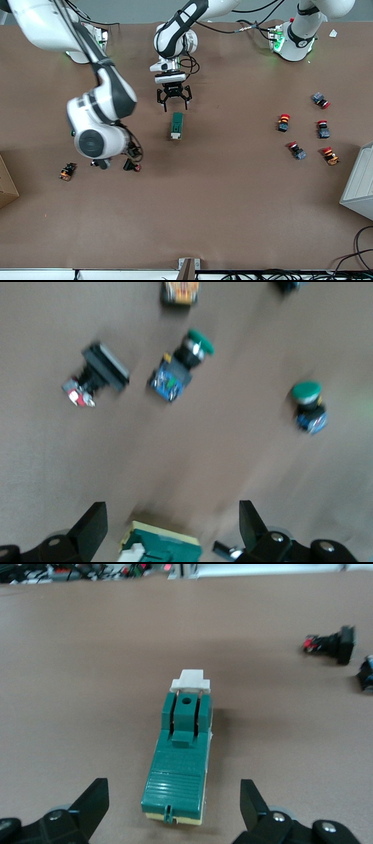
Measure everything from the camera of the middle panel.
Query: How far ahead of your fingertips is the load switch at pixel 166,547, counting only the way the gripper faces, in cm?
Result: 13.4 cm
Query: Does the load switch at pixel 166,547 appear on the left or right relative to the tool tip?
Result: Left
